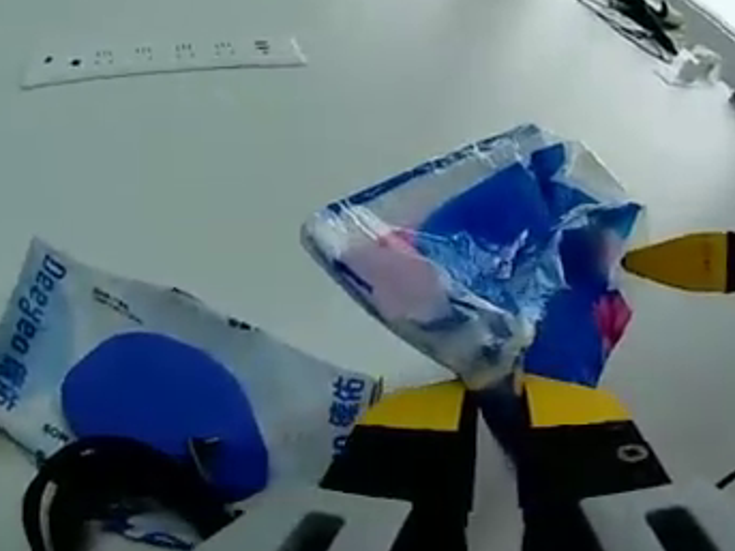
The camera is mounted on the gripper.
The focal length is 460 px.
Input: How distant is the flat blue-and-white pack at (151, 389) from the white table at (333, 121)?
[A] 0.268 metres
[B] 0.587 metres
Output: A
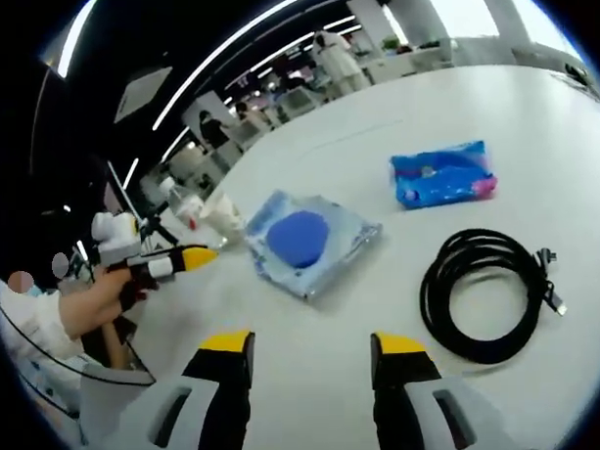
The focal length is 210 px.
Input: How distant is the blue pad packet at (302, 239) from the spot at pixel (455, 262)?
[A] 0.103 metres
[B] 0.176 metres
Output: B
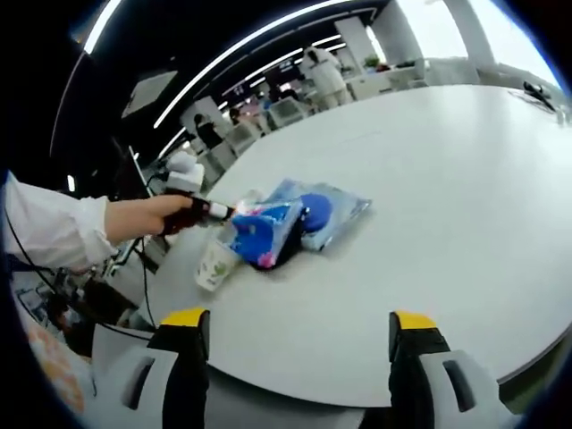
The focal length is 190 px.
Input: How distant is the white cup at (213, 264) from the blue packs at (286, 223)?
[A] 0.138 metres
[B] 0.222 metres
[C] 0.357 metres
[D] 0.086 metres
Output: A
